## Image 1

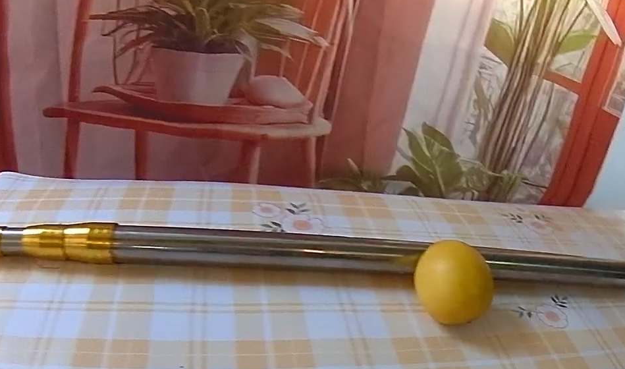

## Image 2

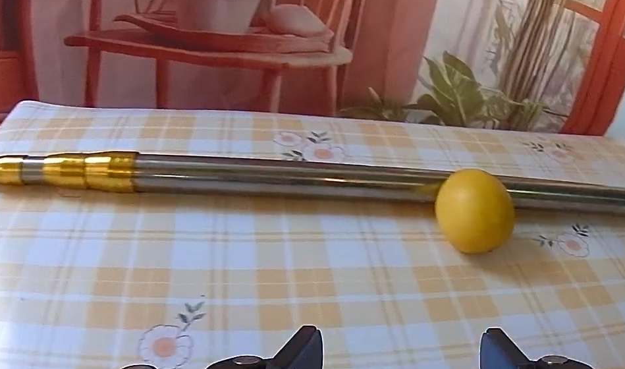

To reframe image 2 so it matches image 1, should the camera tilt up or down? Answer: up
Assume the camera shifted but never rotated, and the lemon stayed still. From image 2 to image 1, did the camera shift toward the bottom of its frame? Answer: no
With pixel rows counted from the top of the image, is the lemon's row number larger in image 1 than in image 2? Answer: yes
